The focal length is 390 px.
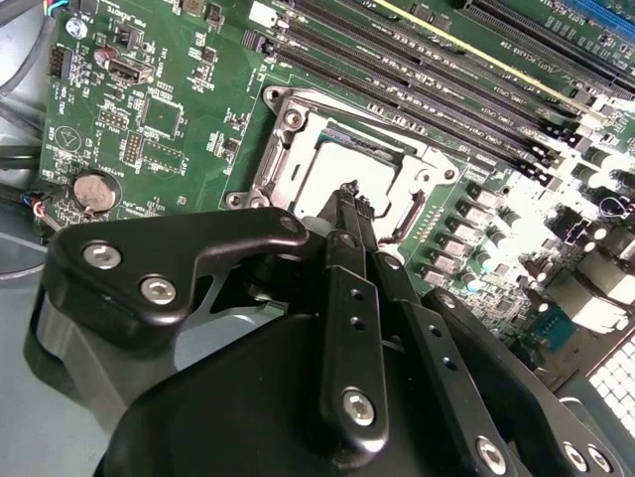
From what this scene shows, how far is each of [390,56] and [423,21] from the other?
0.02m

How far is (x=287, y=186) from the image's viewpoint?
192 mm

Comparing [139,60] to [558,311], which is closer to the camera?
[139,60]

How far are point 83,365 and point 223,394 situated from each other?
0.03 m

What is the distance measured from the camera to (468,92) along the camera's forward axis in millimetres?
176

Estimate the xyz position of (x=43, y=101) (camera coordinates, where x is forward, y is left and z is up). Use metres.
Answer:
(0.193, 0.136, 0.067)

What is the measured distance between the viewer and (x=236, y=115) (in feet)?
0.60

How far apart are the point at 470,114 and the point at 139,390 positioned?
17.4 cm

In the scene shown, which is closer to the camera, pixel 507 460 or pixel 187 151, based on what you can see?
pixel 507 460

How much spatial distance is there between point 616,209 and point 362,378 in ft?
0.61

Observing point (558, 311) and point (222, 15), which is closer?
point (222, 15)

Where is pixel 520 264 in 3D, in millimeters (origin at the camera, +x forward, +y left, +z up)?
(221, -116, -16)

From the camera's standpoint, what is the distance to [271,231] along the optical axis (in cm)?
10.8

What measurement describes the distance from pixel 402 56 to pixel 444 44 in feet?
0.06

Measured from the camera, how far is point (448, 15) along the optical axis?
163 mm

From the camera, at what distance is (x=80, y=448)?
0.14 metres

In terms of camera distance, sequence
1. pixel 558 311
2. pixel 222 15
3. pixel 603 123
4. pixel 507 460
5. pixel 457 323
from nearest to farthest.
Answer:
pixel 507 460 → pixel 457 323 → pixel 222 15 → pixel 603 123 → pixel 558 311

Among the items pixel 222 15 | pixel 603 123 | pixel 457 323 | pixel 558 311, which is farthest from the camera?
pixel 558 311

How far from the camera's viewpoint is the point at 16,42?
0.593 ft

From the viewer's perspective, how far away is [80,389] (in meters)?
0.07

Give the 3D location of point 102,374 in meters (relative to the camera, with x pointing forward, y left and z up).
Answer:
(0.065, 0.036, -0.023)

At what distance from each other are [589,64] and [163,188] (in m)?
0.21

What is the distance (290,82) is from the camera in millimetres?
177
